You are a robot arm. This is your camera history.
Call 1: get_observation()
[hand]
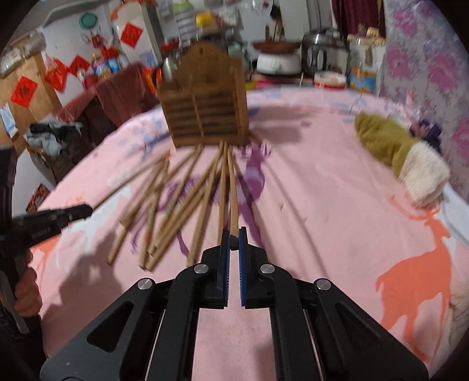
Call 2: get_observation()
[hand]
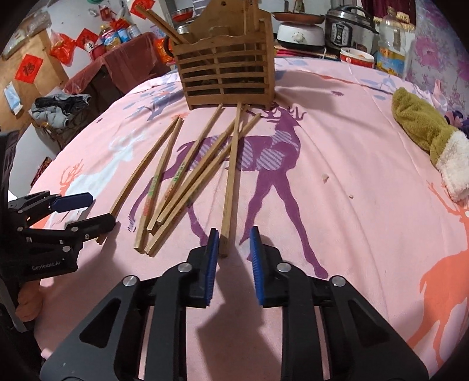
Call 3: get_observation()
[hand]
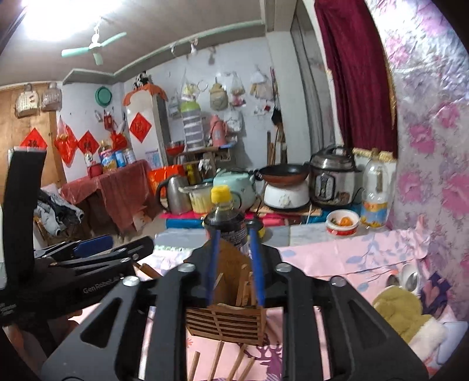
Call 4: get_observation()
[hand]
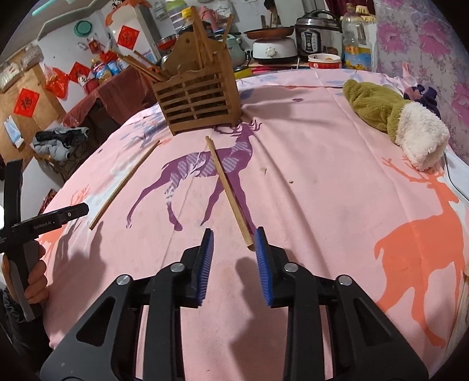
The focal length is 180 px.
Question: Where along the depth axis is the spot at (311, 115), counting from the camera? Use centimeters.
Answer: Depth: 26.4 centimetres.

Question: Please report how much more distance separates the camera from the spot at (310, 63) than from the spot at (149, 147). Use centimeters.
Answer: It's 13.1 centimetres deeper.

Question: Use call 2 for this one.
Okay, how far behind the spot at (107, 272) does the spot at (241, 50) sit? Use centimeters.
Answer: 7.2 centimetres more distance.

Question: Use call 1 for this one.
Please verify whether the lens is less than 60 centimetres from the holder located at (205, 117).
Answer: Yes

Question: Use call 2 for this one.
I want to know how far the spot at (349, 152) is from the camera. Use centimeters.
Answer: The camera is 16.0 centimetres from the spot at (349, 152).

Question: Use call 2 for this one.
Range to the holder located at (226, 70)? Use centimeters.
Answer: It's 21.9 centimetres away.

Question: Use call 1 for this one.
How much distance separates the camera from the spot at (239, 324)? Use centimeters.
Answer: It's about 11.3 centimetres away.

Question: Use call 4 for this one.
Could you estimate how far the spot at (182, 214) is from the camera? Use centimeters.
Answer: The depth is 18.5 centimetres.

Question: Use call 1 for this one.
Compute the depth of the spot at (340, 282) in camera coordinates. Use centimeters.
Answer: The camera is 12.2 centimetres from the spot at (340, 282).

